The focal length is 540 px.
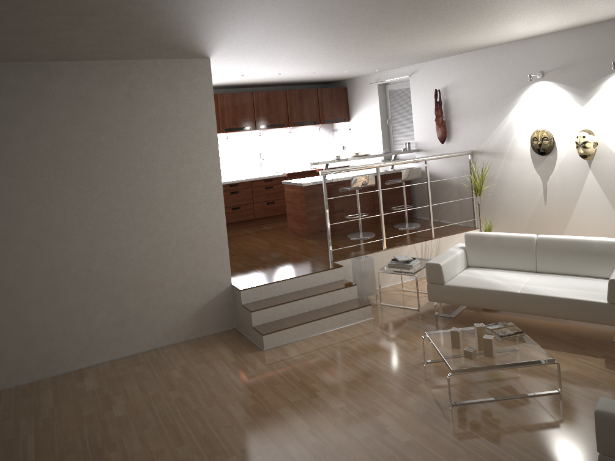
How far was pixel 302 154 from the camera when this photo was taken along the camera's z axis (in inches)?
390

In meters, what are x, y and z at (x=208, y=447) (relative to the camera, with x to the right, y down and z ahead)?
(-0.64, 1.39, 3.74)

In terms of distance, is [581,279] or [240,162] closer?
[581,279]

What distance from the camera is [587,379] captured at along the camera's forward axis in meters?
4.10

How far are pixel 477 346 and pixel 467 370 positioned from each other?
0.32 m

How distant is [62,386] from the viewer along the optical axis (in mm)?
4839

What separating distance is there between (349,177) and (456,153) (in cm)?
156

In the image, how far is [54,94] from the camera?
15.4 feet

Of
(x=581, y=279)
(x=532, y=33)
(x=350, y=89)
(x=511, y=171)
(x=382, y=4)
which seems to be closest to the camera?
(x=382, y=4)

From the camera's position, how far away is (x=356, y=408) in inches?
159

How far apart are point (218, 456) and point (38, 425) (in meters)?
1.54

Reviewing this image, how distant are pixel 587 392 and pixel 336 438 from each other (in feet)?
5.86

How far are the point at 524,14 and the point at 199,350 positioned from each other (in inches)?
167

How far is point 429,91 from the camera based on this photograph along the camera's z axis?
7570 millimetres

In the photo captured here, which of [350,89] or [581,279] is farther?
[350,89]

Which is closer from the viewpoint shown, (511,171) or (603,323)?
(603,323)

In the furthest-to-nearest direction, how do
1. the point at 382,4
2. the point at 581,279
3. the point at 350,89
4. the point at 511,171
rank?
the point at 350,89
the point at 511,171
the point at 581,279
the point at 382,4

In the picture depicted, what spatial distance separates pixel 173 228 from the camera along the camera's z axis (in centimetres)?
536

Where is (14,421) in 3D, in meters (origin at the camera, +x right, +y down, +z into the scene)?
(-2.20, 1.42, 4.32)

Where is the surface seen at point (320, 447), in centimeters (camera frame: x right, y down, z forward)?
(8, 134, 362)

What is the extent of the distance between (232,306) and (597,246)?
359cm

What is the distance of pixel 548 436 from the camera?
138 inches

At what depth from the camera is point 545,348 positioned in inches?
183
